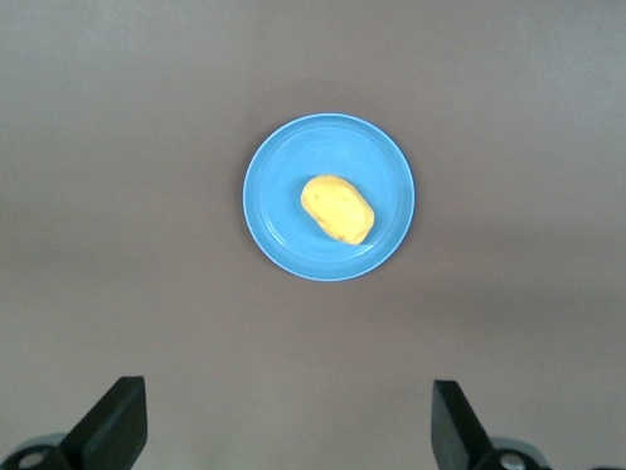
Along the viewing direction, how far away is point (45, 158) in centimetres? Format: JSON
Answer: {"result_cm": 57.8}
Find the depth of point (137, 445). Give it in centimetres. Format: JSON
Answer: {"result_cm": 14.9}
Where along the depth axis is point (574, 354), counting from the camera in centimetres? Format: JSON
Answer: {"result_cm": 63.0}
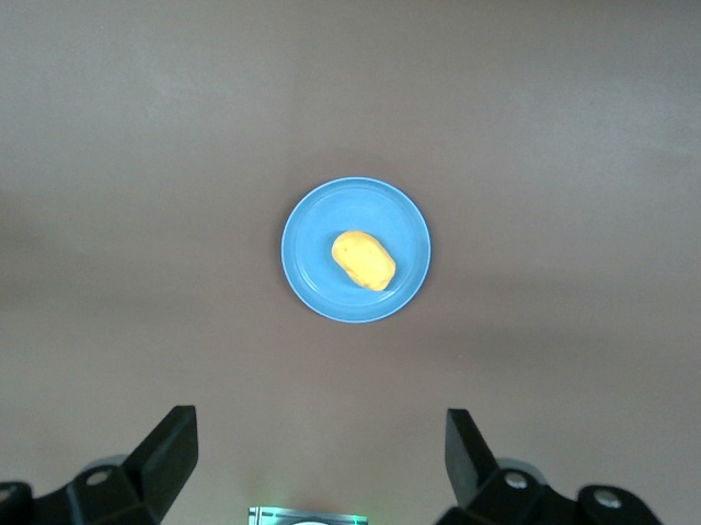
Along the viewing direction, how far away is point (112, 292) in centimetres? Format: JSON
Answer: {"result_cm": 59.8}
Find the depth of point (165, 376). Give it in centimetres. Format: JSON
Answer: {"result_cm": 62.7}
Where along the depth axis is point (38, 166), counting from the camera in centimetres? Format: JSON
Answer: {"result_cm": 55.8}
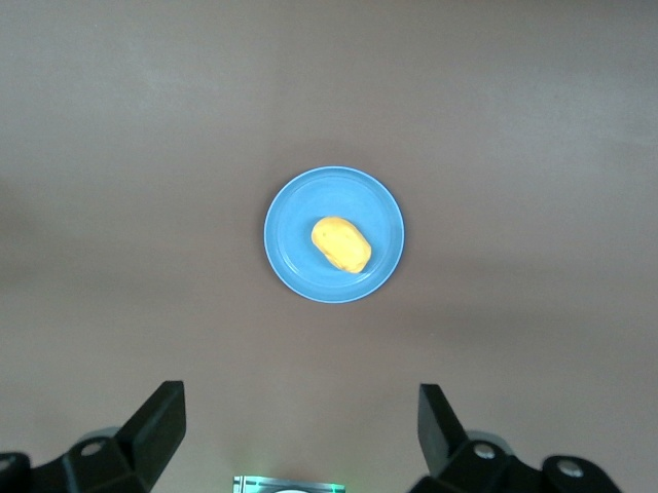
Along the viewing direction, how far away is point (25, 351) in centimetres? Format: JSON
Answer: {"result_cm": 62.5}
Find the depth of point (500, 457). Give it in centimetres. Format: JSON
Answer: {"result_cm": 10.2}
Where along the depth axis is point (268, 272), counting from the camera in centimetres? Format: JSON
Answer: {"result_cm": 59.8}
